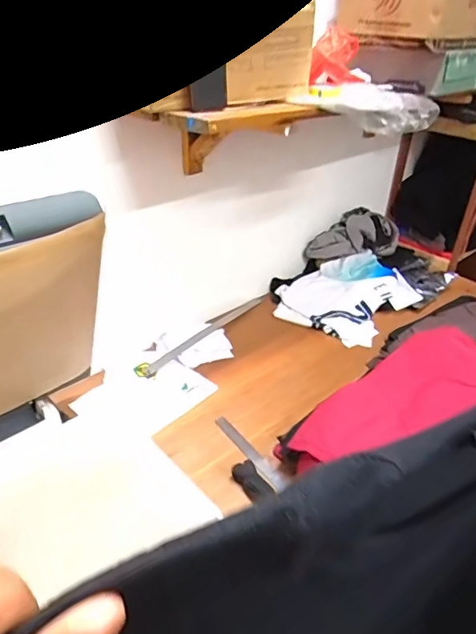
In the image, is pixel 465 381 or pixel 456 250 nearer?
pixel 465 381

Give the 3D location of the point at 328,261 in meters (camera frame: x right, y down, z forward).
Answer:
(0.313, -0.191, 1.605)

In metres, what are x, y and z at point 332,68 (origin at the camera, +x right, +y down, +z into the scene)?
(0.214, -0.561, 1.052)

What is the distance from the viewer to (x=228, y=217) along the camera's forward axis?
4.896 feet

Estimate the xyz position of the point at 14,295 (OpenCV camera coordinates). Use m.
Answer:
(-0.337, -0.032, 0.702)

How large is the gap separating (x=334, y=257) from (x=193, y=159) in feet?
2.201

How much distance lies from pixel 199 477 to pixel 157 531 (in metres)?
0.247

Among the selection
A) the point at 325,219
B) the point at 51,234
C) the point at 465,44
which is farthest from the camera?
the point at 325,219

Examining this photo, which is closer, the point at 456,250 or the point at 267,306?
the point at 267,306

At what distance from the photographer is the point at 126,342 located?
1319mm

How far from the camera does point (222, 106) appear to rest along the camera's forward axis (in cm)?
83.6

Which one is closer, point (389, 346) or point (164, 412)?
point (164, 412)

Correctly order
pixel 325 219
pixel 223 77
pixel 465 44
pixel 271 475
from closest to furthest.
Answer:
pixel 223 77 < pixel 271 475 < pixel 465 44 < pixel 325 219

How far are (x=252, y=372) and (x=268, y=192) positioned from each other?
2.069 feet

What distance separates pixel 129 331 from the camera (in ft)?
4.346

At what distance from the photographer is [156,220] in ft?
4.482

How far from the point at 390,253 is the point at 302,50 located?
896 mm

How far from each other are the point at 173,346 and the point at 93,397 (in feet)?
0.825

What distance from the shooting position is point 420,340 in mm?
1111

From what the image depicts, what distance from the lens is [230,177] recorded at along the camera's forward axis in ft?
4.759

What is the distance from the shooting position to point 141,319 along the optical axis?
1.340 meters

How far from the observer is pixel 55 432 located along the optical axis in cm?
93.1

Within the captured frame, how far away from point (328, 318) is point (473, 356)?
1.483 ft
